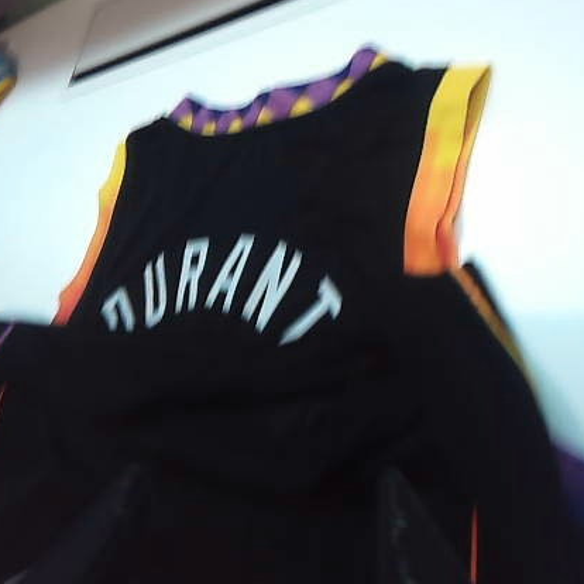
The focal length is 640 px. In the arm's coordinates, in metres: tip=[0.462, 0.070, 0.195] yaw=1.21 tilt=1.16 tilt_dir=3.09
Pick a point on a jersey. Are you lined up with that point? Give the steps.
Jersey: at (278, 330)
Going straight down, the gripper lands at: (576, 560)
Offset right in the picture ≈ -0.132 m
Offset up in the picture ≈ 0.106 m
Picture right, in the arm's axes = (cos(yaw), sin(yaw)) = (cos(1.21), sin(1.21)) = (0.353, 0.936)
Picture up, in the arm's axes = (-sin(yaw), cos(yaw)) = (-0.936, 0.353)
Move = offset right × picture right + offset up × picture up = -0.132 × (0.353, 0.936) + 0.106 × (-0.936, 0.353) = (-0.146, -0.086) m
Target = tip + move = (0.462, 0.070) + (-0.146, -0.086) = (0.316, -0.016) m
Length of the move = √((-0.146)² + (-0.086)²) = 0.169 m
Lined up (within 0.02 m)? 0.169 ≥ 0.02, so no
